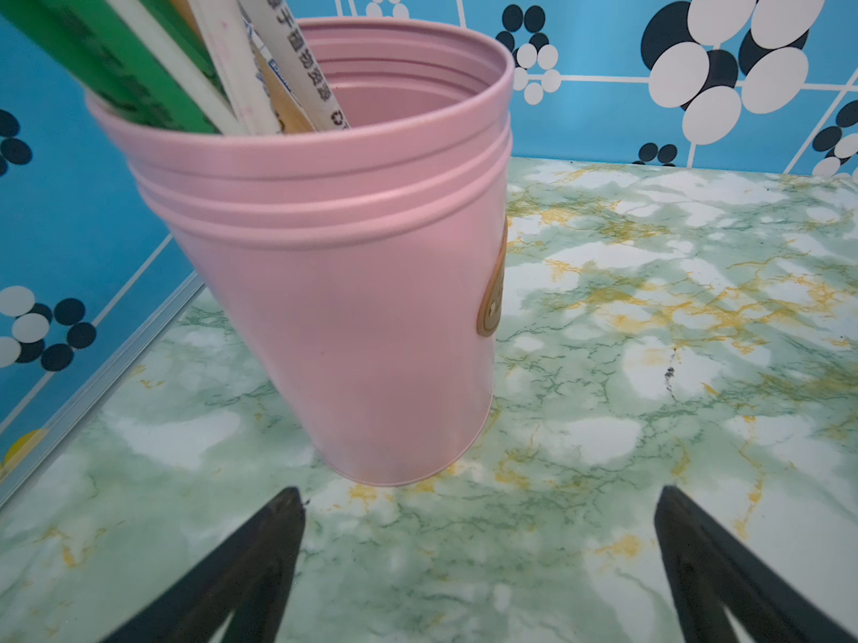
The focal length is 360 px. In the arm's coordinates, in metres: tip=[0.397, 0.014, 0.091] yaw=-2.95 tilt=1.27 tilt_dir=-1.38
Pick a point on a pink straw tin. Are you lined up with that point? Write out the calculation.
Pink straw tin: pixel (364, 311)
Going straight down, the gripper lands at: (473, 579)
Gap right in the image ≈ -0.029 m
Gap up in the image ≈ 0.034 m
Image right, in the arm's axes = (cos(yaw), sin(yaw)) = (cos(-2.95), sin(-2.95)) = (-0.982, -0.190)
Image up, in the arm's axes = (-sin(yaw), cos(yaw)) = (0.190, -0.982)
Move = gap right × image right + gap up × image up = -0.029 × (-0.982, -0.190) + 0.034 × (0.190, -0.982) = (0.035, -0.028) m
New position = tip + move = (0.397, 0.014) + (0.035, -0.028) = (0.432, -0.014) m
Length of the move = √(0.035² + (-0.028)²) = 0.045 m
Lined up (within 0.02 m)? 0.045 ≥ 0.02, so no
